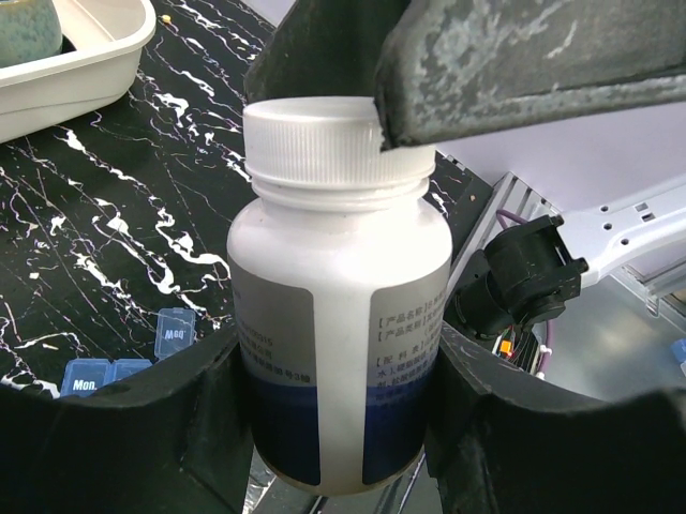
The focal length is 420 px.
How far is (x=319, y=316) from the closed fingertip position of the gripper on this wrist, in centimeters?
7.3

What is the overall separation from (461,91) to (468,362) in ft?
0.197

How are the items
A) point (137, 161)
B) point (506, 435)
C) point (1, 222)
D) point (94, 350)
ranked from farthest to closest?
point (137, 161)
point (1, 222)
point (94, 350)
point (506, 435)

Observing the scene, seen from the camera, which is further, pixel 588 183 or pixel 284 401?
pixel 588 183

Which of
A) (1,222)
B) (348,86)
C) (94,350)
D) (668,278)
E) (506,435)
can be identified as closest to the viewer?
(506,435)

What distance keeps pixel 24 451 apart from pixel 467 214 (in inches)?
24.21

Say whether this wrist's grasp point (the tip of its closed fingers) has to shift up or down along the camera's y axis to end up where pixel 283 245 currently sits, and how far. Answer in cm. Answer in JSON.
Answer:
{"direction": "up", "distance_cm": 2.2}

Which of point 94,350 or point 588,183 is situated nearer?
point 94,350

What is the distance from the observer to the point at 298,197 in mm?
74

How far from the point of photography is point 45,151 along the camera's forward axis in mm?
399

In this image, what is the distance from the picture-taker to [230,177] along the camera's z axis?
46.8 centimetres

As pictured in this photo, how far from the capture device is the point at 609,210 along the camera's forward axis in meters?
0.360

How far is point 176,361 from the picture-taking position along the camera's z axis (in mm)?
91

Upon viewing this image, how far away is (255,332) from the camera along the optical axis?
87mm

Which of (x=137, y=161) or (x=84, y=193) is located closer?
(x=84, y=193)

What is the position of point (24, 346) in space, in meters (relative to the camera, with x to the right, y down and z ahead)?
(-0.241, 0.064, 0.310)

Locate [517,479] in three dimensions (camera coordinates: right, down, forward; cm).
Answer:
(2.6, 3.3, 6.2)

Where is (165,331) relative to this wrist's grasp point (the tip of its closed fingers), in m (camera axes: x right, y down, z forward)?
(-0.139, 0.036, 0.179)

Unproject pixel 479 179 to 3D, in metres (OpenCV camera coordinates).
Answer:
(0.218, -0.132, 0.673)

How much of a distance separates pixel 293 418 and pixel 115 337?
303 mm

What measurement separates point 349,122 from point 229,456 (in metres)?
0.081

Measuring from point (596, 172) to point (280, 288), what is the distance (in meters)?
0.696

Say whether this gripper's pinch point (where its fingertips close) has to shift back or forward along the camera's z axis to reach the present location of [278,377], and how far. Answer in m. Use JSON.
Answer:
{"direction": "back", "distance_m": 0.061}

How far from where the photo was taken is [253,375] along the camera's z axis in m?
0.096

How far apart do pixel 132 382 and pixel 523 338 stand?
0.500 meters

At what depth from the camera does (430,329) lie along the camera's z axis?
9.0 centimetres

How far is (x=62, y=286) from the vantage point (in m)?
0.342
